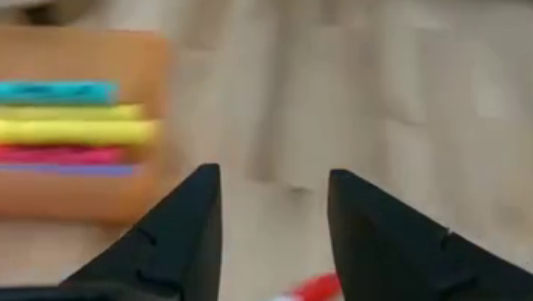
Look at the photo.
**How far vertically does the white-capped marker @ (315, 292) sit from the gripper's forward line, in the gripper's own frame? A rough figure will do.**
You need 151 millimeters down.

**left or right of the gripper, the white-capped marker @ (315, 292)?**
Right.

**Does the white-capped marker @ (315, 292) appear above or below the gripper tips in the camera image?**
In the camera image, the white-capped marker @ (315, 292) is below the gripper tips.

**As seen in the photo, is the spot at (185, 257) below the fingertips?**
Yes.

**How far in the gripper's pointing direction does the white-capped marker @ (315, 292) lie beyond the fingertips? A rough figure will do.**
Roughly 142 millimeters ahead of the tips.

